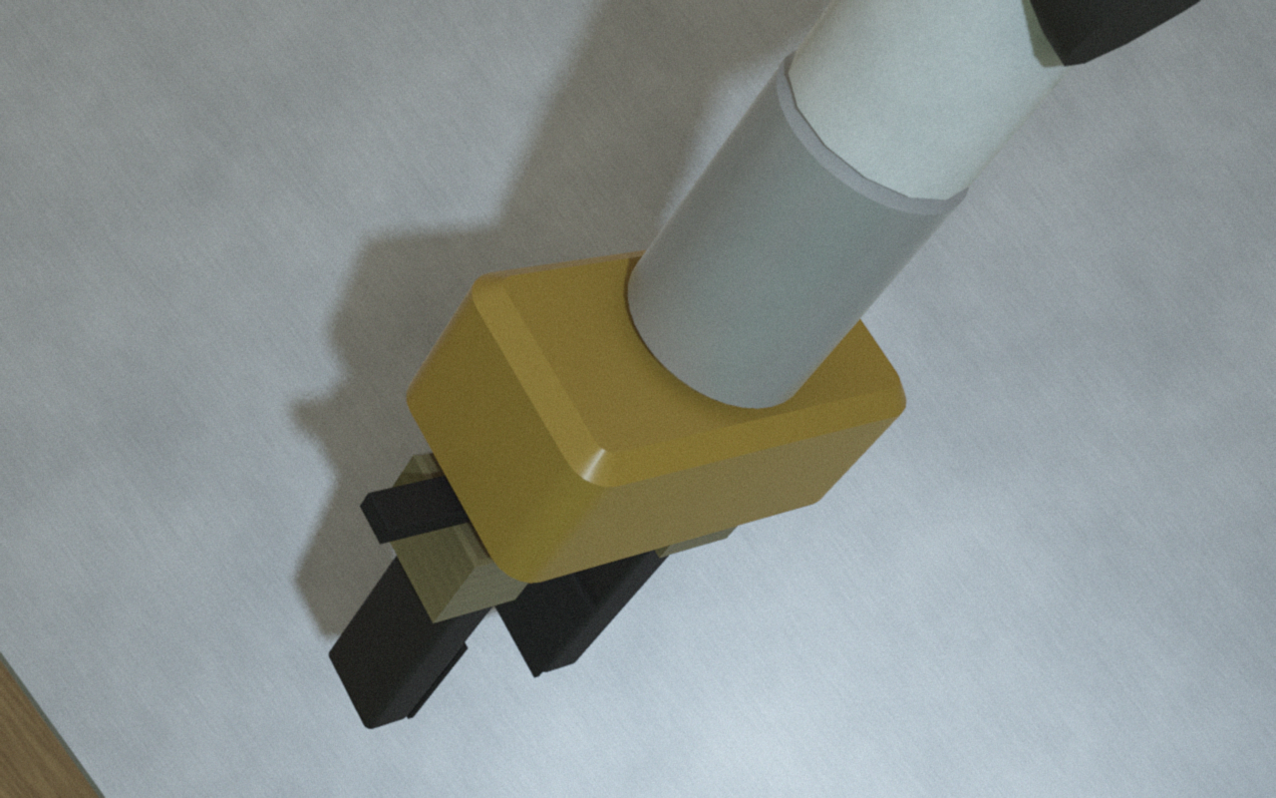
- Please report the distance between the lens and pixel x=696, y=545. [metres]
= 0.469
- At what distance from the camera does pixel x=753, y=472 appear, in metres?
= 0.404
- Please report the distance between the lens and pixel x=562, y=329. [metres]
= 0.382
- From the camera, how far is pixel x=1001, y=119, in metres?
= 0.334
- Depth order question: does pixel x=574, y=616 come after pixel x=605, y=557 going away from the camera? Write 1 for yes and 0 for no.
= 1
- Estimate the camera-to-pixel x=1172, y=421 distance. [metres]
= 0.627
